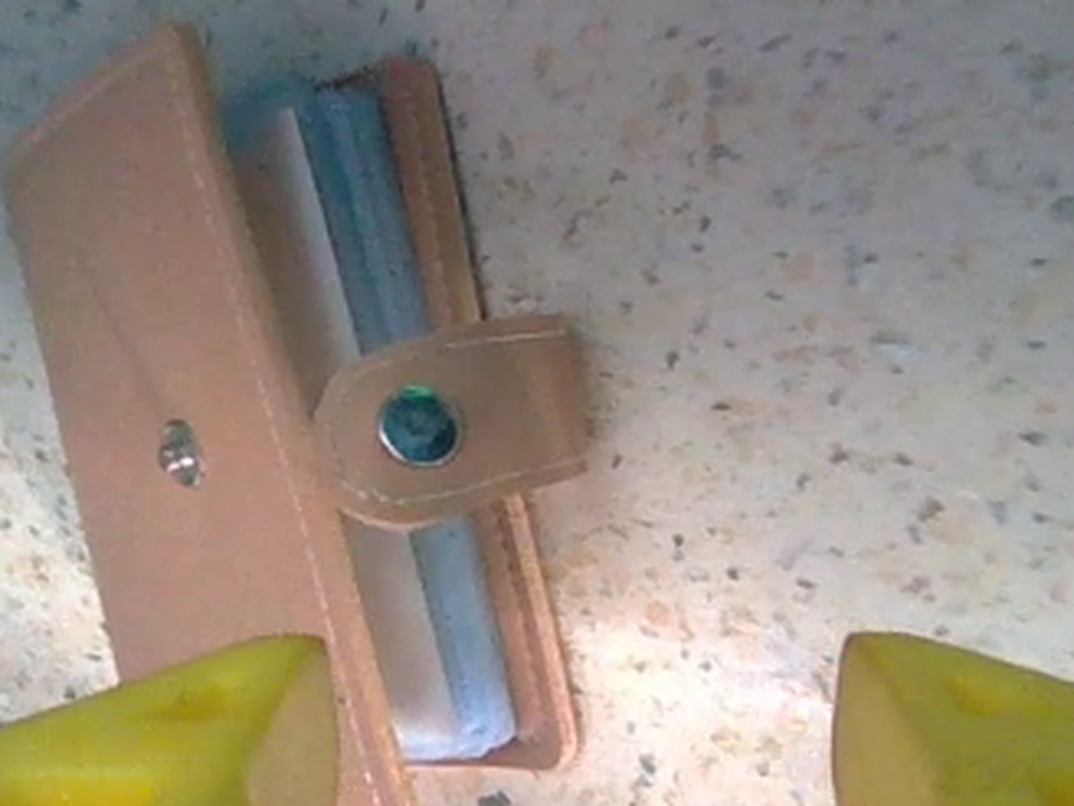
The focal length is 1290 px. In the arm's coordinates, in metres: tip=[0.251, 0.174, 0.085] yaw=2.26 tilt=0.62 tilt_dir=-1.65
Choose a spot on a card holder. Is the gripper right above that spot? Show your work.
Card holder: at (221, 479)
Going straight down, the gripper lands at: (860, 468)
Error right in the image ~ -0.072 m
Error up in the image ~ -0.001 m
Image right, in the arm's axes = (cos(yaw), sin(yaw)) = (cos(2.26), sin(2.26)) = (-0.636, 0.772)
Image up, in the arm's axes = (-sin(yaw), cos(yaw)) = (-0.772, -0.636)
Move = error right * image right + error up * image up = -0.072 * (-0.636, 0.772) + (-0.001) * (-0.772, -0.636) = (0.047, -0.055) m
Goal = tip + move = (0.251, 0.174) + (0.047, -0.055) = (0.298, 0.119) m
Distance to move = sqrt(0.047**2 + (-0.055)**2) = 0.072 m
Lined up (within 0.02 m)? 0.072 >= 0.02, so no
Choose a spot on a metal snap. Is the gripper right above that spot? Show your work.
Metal snap: at (417, 424)
Going straight down, the gripper lands at: (860, 468)
Error right in the image ~ -0.042 m
Error up in the image ~ 0.009 m
Image right, in the arm's axes = (cos(yaw), sin(yaw)) = (cos(2.26), sin(2.26)) = (-0.636, 0.772)
Image up, in the arm's axes = (-sin(yaw), cos(yaw)) = (-0.772, -0.636)
Move = error right * image right + error up * image up = -0.042 * (-0.636, 0.772) + 0.009 * (-0.772, -0.636) = (0.020, -0.038) m
Goal = tip + move = (0.251, 0.174) + (0.020, -0.038) = (0.271, 0.136) m
Distance to move = sqrt(0.020**2 + (-0.038)**2) = 0.043 m
Lined up (within 0.02 m)? 0.043 >= 0.02, so no
